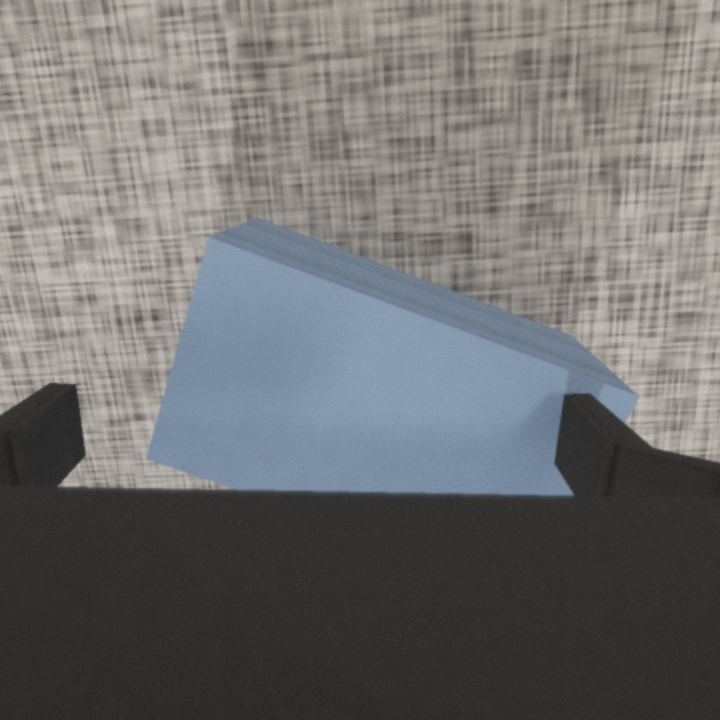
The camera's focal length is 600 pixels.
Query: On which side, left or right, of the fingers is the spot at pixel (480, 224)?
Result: right
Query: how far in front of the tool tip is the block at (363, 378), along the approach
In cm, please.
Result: around 0.7 cm
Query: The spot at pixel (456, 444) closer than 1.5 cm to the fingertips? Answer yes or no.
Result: no
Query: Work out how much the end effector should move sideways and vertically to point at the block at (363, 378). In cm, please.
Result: right by 1.0 cm and up by 0.9 cm
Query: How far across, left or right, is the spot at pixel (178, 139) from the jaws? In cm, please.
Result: left by 4.4 cm
